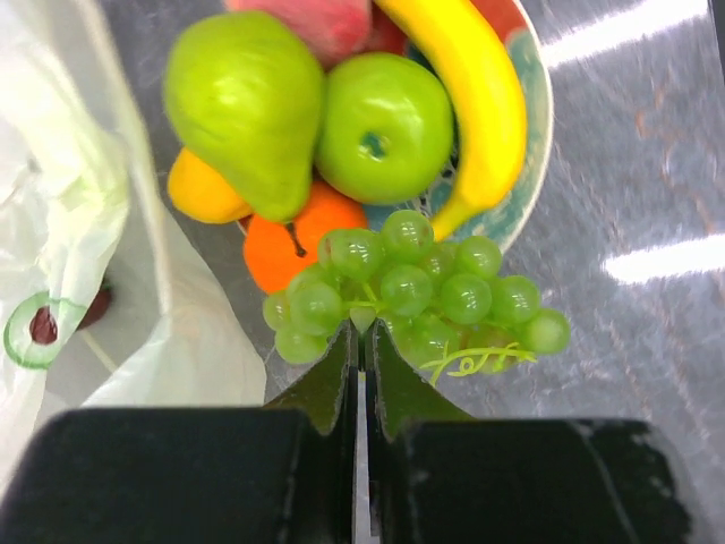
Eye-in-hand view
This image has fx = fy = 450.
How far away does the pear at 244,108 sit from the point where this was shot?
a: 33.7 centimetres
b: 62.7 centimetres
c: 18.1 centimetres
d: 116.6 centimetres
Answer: c: 18.1 centimetres
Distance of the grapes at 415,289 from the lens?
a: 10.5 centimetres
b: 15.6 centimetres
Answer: b: 15.6 centimetres
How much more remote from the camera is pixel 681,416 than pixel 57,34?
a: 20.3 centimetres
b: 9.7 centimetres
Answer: b: 9.7 centimetres
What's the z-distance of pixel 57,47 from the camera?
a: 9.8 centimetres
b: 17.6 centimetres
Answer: b: 17.6 centimetres
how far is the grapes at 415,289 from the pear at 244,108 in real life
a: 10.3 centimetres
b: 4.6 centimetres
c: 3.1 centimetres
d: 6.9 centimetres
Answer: a: 10.3 centimetres
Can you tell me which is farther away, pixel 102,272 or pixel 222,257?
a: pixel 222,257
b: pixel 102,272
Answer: a: pixel 222,257
